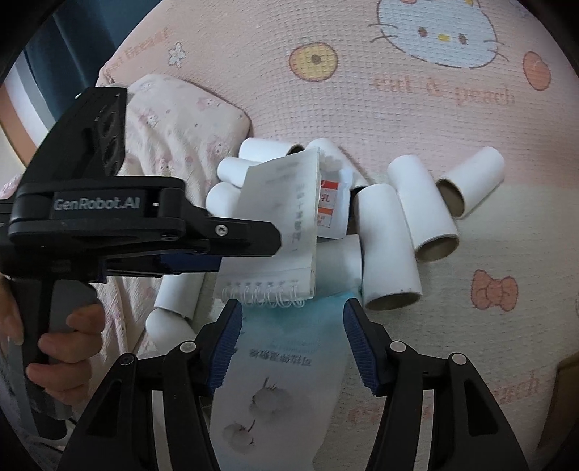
- depth at the small white red-labelled bottle at column 333, row 209 (inches): 6.6
- closer one (the surface at column 265, row 82, the pale-blue tissue packet at column 290, row 348): pale-blue tissue packet at column 290, row 348
- depth diff the surface at column 146, row 168 - the surface at column 309, row 362 (inches): 5.3
- camera depth of the surface at column 375, row 365 (inches): 2.7
